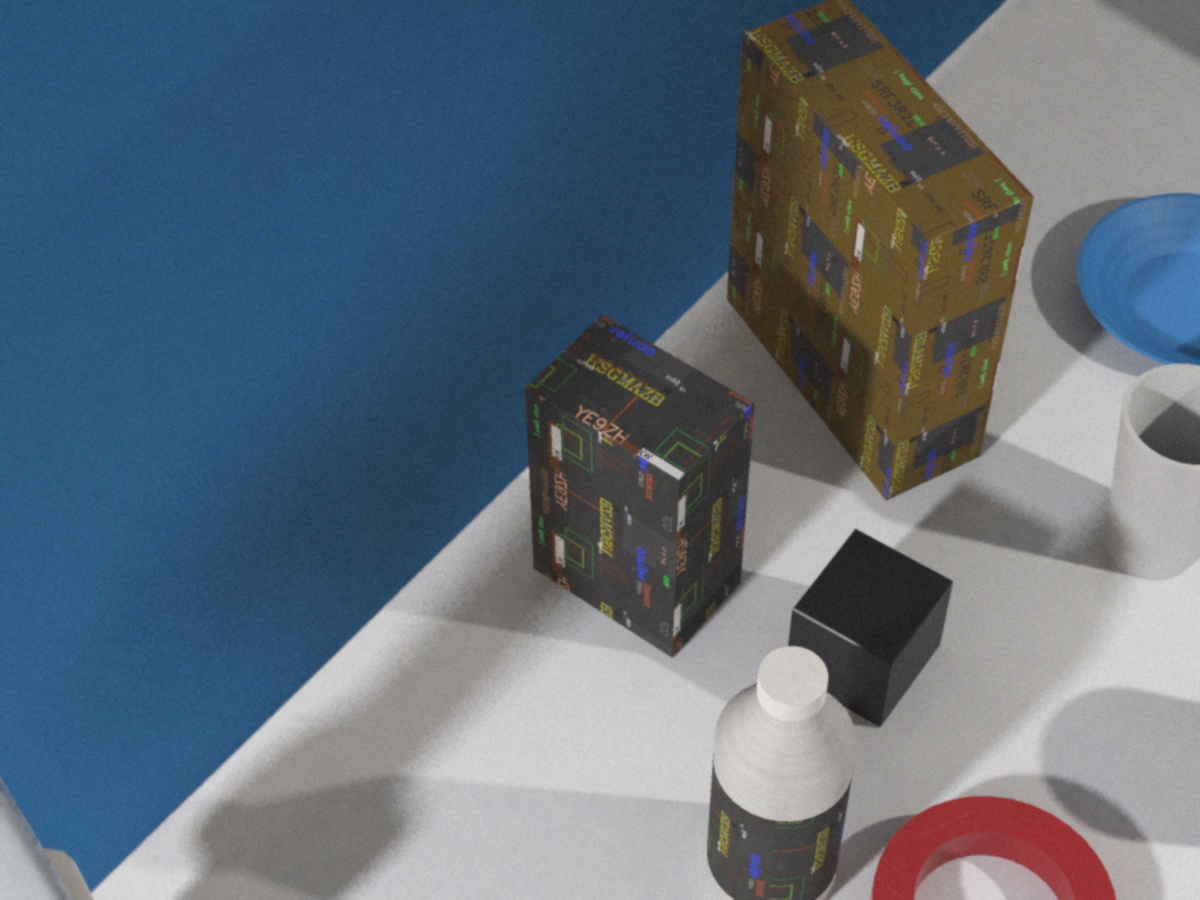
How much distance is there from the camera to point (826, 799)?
1.008 metres

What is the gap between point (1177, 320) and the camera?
132.7 centimetres

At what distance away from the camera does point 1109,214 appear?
135.4 centimetres

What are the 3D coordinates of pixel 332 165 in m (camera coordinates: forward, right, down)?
(2.358, -0.277, -0.295)

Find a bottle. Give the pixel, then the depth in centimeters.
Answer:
(780, 784), 99.6 centimeters

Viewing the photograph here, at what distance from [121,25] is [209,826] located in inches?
60.88

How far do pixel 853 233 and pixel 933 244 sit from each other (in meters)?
0.072

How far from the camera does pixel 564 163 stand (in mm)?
2359

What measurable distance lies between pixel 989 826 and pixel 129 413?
1.250 metres

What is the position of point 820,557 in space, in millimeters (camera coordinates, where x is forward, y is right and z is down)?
(1229, 119, 58)

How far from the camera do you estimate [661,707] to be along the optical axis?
3.842 feet

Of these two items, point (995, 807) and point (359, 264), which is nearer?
point (995, 807)

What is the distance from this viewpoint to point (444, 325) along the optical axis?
222.3 cm

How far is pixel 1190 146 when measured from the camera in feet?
4.661

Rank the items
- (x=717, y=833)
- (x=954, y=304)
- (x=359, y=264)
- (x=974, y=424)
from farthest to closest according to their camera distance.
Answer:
(x=359, y=264), (x=974, y=424), (x=954, y=304), (x=717, y=833)

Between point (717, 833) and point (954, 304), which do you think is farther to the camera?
point (954, 304)

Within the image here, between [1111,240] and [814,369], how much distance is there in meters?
0.216

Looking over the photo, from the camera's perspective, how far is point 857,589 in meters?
1.142
